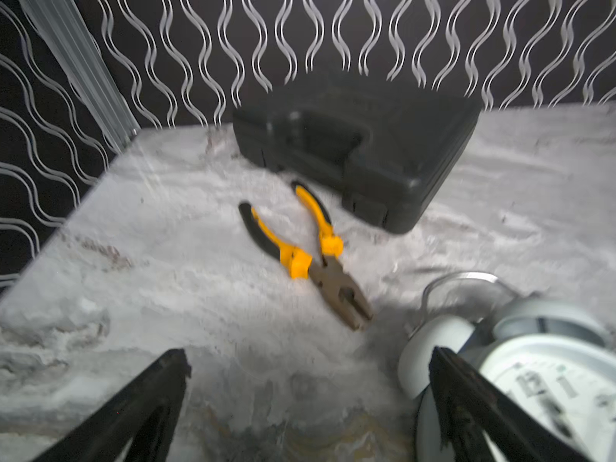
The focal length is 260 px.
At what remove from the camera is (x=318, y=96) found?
30.4 cm

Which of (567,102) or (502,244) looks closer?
(502,244)

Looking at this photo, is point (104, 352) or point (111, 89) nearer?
point (104, 352)

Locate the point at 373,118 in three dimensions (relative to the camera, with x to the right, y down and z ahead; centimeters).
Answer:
(6.8, -11.0, 26.4)

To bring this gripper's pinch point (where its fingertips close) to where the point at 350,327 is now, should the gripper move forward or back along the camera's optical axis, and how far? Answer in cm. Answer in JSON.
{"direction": "forward", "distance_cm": 9.0}

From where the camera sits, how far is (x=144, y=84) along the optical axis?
0.419 meters

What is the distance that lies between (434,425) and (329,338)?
0.247 feet

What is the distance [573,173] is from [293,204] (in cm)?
32.2

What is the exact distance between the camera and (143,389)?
0.076 metres

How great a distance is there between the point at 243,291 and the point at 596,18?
591 millimetres

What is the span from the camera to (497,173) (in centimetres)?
29.7

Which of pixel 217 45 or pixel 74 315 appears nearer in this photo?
pixel 74 315

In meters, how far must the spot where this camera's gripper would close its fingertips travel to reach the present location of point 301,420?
0.087

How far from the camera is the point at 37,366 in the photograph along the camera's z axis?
0.189m

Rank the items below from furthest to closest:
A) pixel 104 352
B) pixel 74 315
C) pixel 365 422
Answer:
pixel 74 315 > pixel 104 352 > pixel 365 422

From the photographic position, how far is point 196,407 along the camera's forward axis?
16.7cm

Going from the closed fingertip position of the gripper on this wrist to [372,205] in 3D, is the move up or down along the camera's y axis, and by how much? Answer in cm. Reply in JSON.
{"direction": "up", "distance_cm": 6.8}

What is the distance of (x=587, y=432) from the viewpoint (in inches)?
4.45

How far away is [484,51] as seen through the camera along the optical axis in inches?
14.86

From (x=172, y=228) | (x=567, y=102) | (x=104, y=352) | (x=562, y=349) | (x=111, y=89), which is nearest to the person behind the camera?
(x=562, y=349)

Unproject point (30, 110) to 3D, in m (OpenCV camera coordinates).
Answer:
(-0.308, -0.126, 0.283)

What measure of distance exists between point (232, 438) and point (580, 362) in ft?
0.612

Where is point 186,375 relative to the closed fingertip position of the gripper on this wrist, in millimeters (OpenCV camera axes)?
(-48, 5, 4)

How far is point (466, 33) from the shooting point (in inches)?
14.22

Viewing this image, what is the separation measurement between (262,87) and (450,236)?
13.93 inches

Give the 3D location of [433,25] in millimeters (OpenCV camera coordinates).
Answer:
(180, -275, 354)

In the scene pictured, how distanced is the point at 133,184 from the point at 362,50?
0.363 metres
